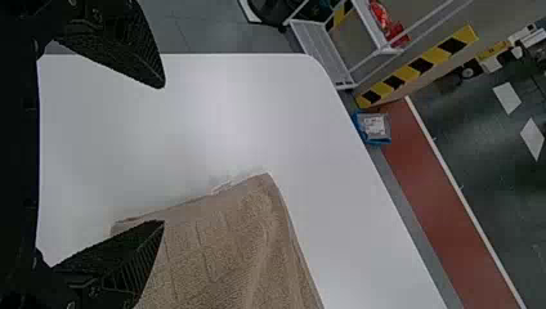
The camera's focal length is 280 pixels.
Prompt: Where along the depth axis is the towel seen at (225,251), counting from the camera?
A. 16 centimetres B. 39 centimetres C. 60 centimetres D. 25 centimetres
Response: D.

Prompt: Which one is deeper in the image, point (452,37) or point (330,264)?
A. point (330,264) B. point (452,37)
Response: B.

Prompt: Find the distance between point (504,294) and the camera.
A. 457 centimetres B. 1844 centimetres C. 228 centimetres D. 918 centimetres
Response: C.

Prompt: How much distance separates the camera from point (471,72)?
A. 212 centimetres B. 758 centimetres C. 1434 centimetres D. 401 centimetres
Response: D.

